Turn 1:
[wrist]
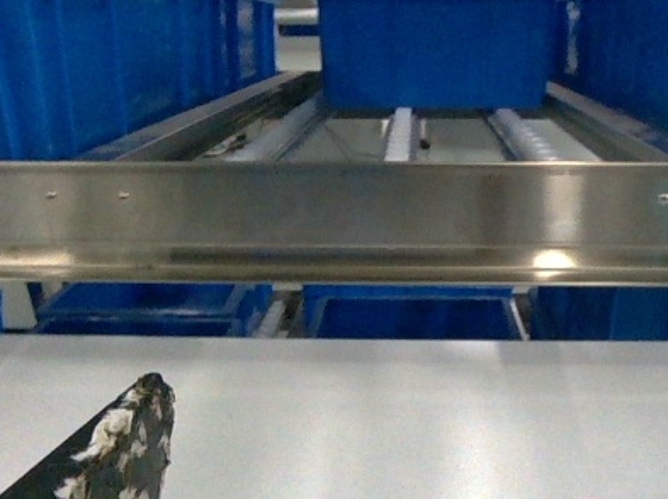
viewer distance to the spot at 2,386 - 584 mm
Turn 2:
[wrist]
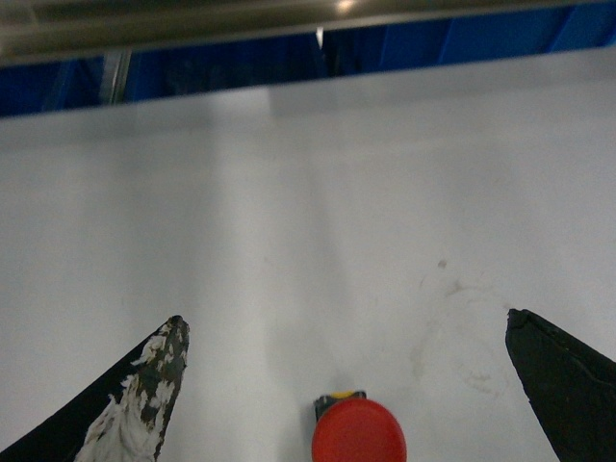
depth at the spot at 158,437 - 83 mm
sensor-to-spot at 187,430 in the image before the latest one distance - 521 mm
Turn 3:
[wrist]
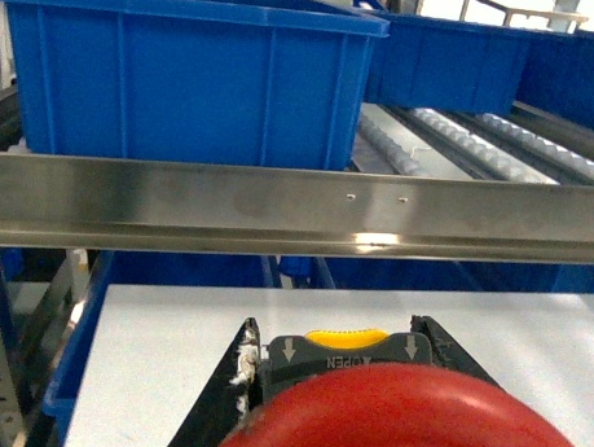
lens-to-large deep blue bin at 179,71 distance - 471 mm
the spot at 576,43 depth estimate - 999 mm
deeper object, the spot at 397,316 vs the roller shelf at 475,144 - the roller shelf at 475,144
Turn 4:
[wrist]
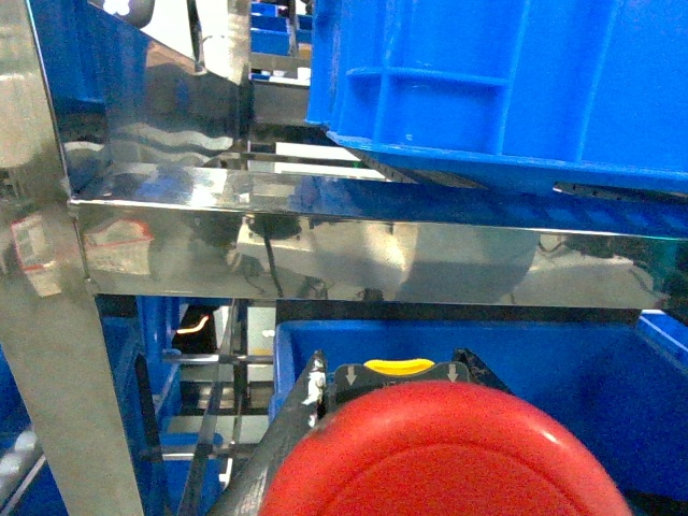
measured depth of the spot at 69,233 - 140 mm
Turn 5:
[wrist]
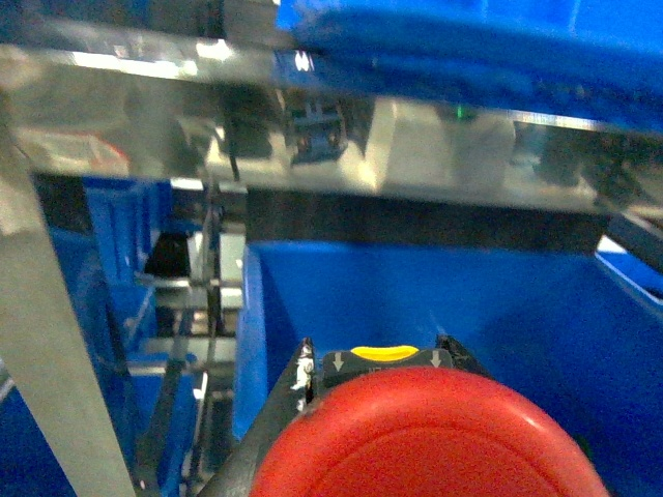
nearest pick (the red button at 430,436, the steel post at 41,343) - the red button
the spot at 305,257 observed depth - 487 mm
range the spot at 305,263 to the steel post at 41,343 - 327 mm
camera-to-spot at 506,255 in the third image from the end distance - 610 mm
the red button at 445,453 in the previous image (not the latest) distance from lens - 66 mm
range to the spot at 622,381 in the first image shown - 538 mm
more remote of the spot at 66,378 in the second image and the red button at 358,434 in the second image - the spot at 66,378 in the second image
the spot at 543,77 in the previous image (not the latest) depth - 139 mm
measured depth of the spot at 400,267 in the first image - 534 mm
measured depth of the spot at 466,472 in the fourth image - 68 mm
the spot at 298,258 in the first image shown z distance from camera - 542 mm
